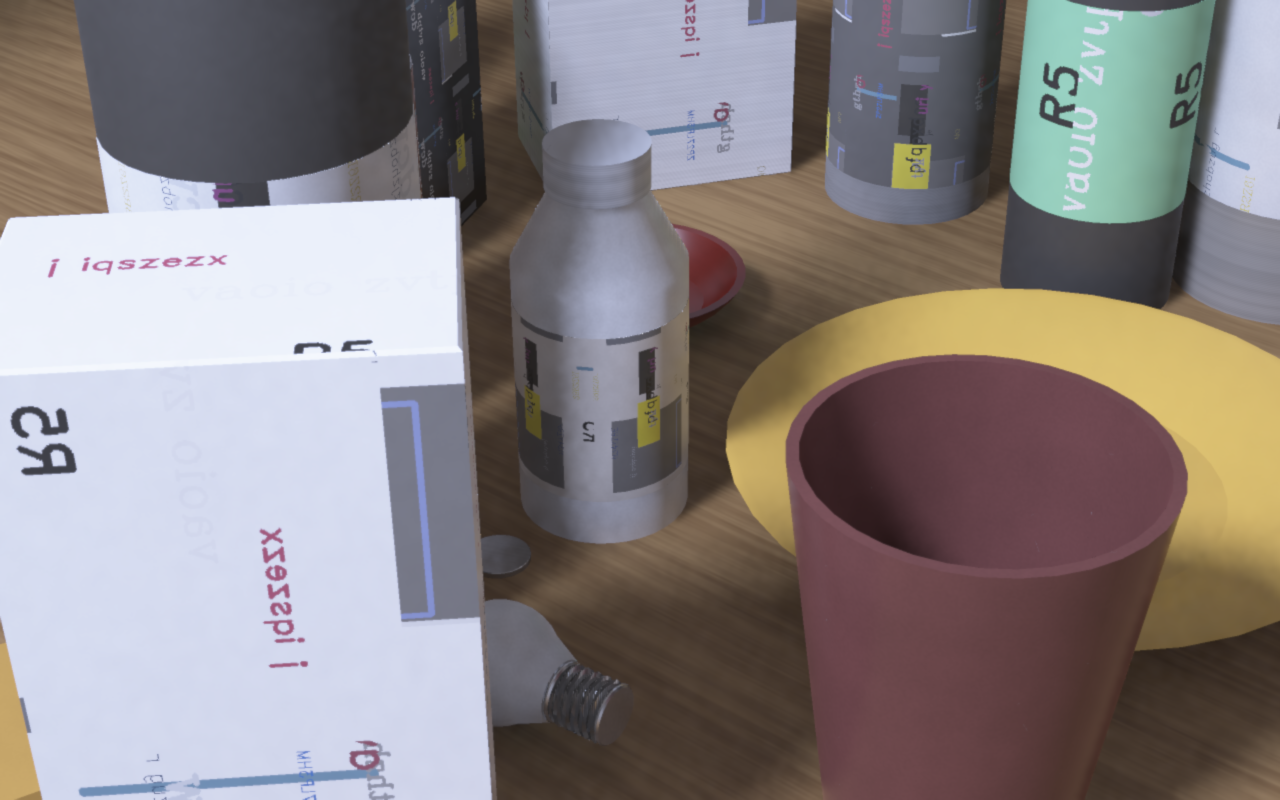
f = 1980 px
| the coin seen at (504, 556) distance from viewpoint (cm) | 57.5 |
| pixel (950, 154) distance from viewpoint (cm) | 74.0 |
| the cup seen at (961, 638) distance from viewpoint (cm) | 40.9 |
| the bulb seen at (548, 678) distance from viewpoint (cm) | 49.7 |
